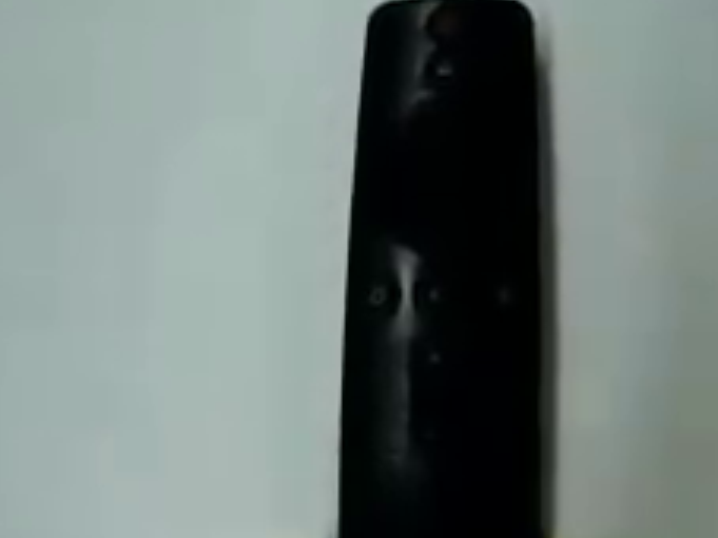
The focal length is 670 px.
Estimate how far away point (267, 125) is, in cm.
15.0
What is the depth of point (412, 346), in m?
0.113
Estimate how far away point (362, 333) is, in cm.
11.7
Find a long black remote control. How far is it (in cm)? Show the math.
Location: (441, 365)
Opposite edges: (347, 358), (542, 367)
Apparent size = √((542 - 347)² + (367 - 358)²) = 195 px
Real size ≈ 3.5 cm
Distance = focal length · real size / apparent size = 670 · 3.5 / 195 = 12.0 cm
